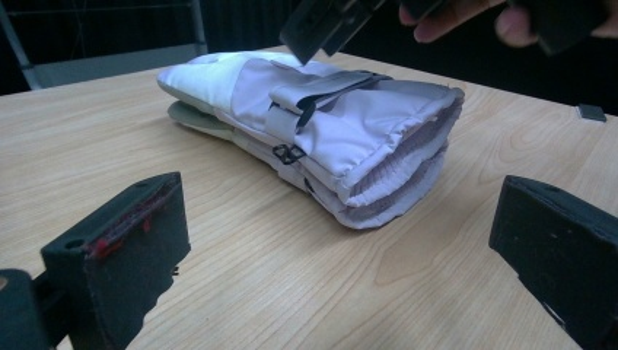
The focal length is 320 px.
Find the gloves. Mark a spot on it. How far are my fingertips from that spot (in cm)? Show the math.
Where the fingertips would meet: at (336, 196), depth ≈ 11.4 cm
Gloves: at (328, 137), depth ≈ 16.9 cm
Forward = object depth − fingertip depth = 16.9 − 11.4 = 5.5 cm
Right of the fingertips ≈ 0.1 cm
Down from the fingertips ≈ -2.7 cm
Total distance = √(forward² + right² + down²) = √(5.5² + 0.1² + (-2.7)²) = 6.1 cm
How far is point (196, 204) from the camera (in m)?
0.210
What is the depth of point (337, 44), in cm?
22.3
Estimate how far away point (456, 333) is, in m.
0.137
